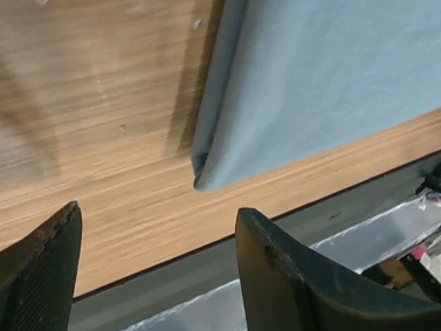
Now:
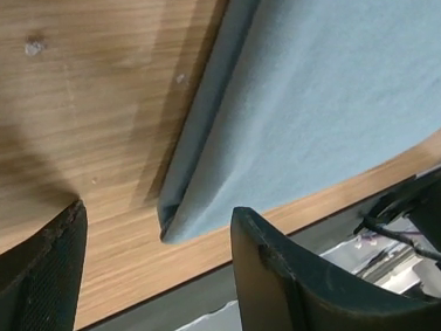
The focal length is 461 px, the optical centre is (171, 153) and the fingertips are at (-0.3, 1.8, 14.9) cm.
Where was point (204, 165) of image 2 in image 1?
[228, 112]
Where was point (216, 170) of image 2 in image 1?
[241, 116]
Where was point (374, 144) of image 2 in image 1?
[417, 89]
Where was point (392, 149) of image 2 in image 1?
[440, 95]
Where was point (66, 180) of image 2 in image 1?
[94, 127]
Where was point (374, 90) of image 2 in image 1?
[410, 30]
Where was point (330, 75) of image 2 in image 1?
[350, 13]
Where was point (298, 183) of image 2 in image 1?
[334, 130]
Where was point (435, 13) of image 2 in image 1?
out of view
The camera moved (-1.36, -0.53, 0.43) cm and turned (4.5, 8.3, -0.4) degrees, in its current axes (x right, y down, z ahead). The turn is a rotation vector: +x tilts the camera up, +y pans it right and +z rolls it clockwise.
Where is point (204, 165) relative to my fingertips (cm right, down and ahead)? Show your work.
Same point in image 1: (228, 112)
Lens distortion: small
With the camera's turn undone = (228, 112) rotated by (-4.5, -8.3, 0.4) degrees = (161, 149)
Parallax in x = 161 - 204 = -43 px
Pixels from centre = 161 - 171 = -10 px
Depth = (focal length · move right - pixels from centre · move ahead) / parallax = (461 · (-1.36) - (-10) · 0.43) / (-43) = (-626.96 - (-4.3)) / (-43) = -622.66 / (-43) = 14.5 cm
Right of the camera = (x - centre x) · depth / focal length = (204 - 171) · 14.5 / 461 = 1.0 cm
Down from the camera = (y - centre y) · depth / focal length = (165 - 153) · 14.5 / 461 = 0.4 cm
From the fingertips = (right, down, depth) - fingertips = (1.0, 0.4, 14.5) - (-0.3, 1.8, 14.9) = (1.3, -1.4, -0.4) cm
Between the fingers? maybe
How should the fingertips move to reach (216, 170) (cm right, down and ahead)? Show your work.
Same point in image 1: (241, 116)
Lens distortion: small
With the camera's turn undone = (241, 116) rotated by (-4.5, -8.3, 0.4) degrees = (174, 153)
Parallax in x = 174 - 216 = -42 px
Pixels from centre = 174 - 171 = 3 px
Depth = (focal length · move right - pixels from centre · move ahead) / parallax = (461 · (-1.36) - 3 · 0.43) / (-42) = (-626.96 - 1.29) / (-42) = -628.25 / (-42) = 15.0 cm
Right of the camera = (x - centre x) · depth / focal length = (216 - 171) · 15.0 / 461 = 1.5 cm
Down from the camera = (y - centre y) · depth / focal length = (170 - 153) · 15.0 / 461 = 0.6 cm
From the fingertips = (right, down, depth) - fingertips = (1.5, 0.6, 15.0) - (-0.3, 1.8, 14.9) = (1.8, -1.2, 0.1) cm
Between the fingers? maybe
